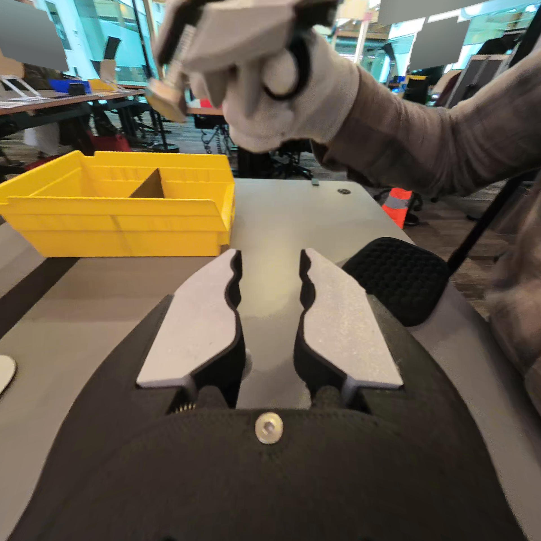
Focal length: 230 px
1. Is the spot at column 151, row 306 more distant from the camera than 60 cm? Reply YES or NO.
NO
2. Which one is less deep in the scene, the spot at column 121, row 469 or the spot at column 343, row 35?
the spot at column 121, row 469
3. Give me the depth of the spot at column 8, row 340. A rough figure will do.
24 cm
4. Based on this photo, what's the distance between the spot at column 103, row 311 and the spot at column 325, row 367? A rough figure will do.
31 cm
